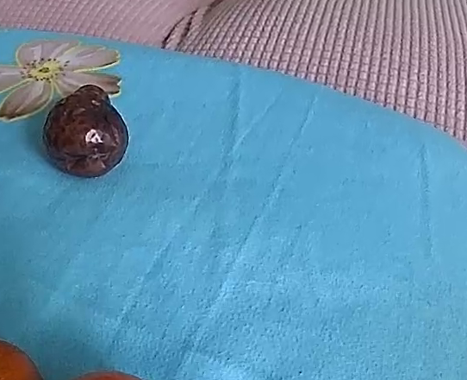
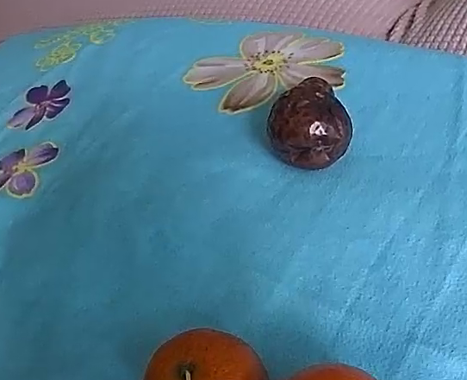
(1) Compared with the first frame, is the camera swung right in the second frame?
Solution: no
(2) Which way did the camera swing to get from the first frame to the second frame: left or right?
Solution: left
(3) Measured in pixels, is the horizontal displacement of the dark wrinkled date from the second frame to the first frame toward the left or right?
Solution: left
